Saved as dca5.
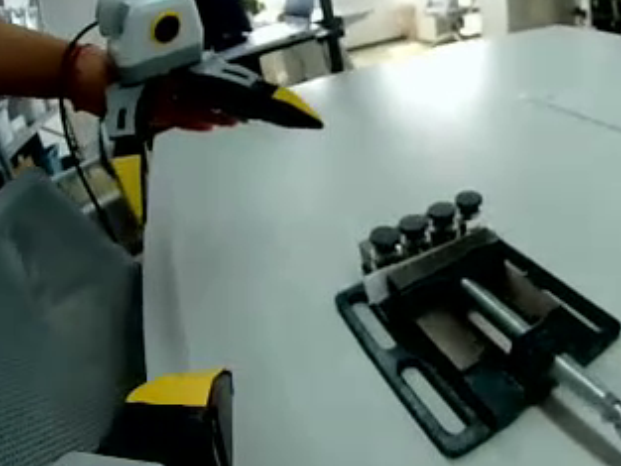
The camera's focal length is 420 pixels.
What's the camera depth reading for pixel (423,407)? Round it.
22 cm
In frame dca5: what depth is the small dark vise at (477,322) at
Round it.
23 cm
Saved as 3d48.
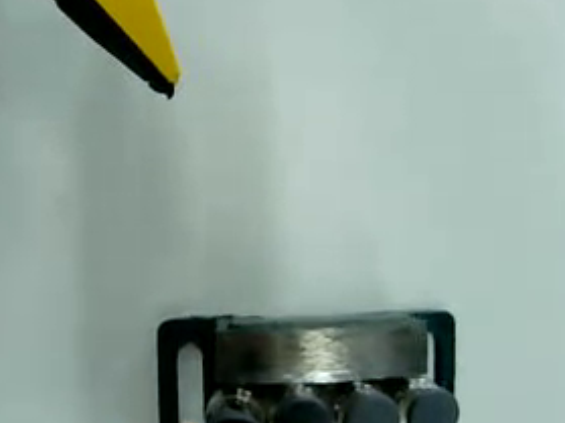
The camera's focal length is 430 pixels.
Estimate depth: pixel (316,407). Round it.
12 cm
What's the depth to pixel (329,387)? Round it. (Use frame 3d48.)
14 cm
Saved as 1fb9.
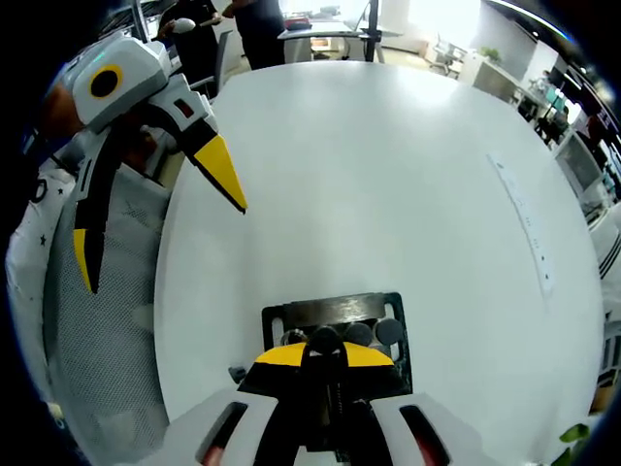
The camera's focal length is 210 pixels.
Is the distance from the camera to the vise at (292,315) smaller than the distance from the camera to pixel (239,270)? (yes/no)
Yes
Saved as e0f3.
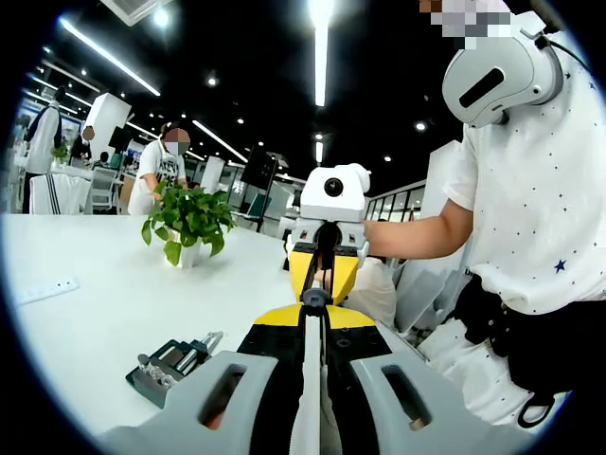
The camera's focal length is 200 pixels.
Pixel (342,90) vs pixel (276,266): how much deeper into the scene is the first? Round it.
149 cm
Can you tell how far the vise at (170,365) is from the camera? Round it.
19 cm
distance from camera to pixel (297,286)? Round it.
14 cm
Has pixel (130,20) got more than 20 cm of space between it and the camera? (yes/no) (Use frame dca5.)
Yes
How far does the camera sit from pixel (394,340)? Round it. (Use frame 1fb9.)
12 cm
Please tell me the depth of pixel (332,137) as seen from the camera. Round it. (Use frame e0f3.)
399 cm
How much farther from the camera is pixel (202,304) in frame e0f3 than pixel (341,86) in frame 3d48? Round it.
23 cm
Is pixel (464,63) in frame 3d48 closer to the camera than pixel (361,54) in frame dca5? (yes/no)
Yes
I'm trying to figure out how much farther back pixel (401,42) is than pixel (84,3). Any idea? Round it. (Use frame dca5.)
116 cm
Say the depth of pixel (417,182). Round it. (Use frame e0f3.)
427 cm
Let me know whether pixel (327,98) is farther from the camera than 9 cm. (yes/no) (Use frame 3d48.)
Yes
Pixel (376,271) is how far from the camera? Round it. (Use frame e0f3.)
101 cm
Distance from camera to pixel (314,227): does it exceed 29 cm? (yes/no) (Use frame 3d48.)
No
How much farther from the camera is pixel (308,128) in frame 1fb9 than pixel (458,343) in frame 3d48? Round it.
10 cm
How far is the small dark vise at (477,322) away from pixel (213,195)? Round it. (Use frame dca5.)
38 cm
